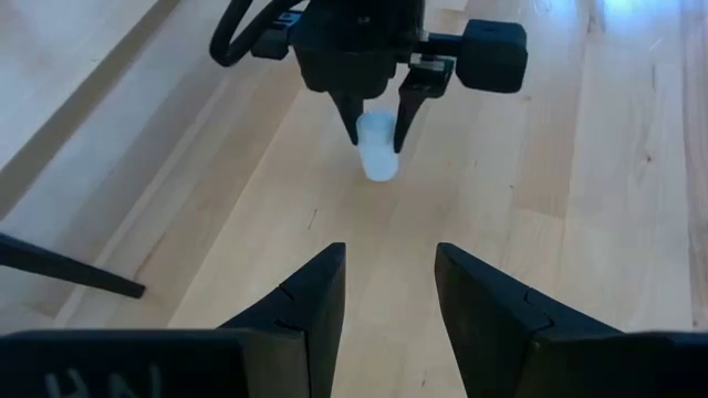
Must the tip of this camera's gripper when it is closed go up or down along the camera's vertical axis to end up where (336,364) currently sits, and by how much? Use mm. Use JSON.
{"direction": "down", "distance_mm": 101}

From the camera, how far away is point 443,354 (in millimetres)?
264

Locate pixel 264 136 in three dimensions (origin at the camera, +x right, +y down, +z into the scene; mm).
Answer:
(-94, -67, 365)

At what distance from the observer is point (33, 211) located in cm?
34.0

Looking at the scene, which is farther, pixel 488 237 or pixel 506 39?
pixel 488 237

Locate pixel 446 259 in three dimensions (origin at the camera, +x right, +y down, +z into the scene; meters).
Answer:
(0.024, 0.015, 0.095)

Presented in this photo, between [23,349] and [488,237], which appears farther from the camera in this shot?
[488,237]

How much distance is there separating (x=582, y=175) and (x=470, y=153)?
10.1 centimetres

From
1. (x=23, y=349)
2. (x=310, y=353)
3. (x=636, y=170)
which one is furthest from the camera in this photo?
(x=636, y=170)

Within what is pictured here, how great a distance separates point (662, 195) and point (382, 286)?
259 millimetres

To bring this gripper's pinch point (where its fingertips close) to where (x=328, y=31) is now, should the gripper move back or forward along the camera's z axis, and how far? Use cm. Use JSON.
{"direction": "forward", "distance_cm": 7.5}

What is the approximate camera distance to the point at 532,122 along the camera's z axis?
354 millimetres

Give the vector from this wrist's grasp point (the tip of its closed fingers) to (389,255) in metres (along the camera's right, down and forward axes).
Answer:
(0.017, 0.026, 0.191)

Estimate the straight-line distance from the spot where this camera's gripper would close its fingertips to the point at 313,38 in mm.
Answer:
132

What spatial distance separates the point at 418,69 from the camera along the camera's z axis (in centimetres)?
23.6

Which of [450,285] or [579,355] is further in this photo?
[450,285]

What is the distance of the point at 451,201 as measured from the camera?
320 mm

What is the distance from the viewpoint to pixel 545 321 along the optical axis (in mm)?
62

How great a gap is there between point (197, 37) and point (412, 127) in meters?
0.298

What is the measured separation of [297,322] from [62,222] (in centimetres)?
38.0

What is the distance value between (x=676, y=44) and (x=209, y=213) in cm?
52.4

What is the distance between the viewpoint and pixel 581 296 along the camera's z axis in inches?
10.86

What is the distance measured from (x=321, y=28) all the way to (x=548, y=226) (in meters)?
0.243

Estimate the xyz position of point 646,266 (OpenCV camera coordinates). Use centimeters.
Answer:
(23.2, 5.2, 28.4)

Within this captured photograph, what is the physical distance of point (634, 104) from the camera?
1.172 feet

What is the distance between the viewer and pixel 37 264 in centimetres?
20.9

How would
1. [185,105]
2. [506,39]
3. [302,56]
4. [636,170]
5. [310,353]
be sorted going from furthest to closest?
[185,105] → [636,170] → [506,39] → [302,56] → [310,353]
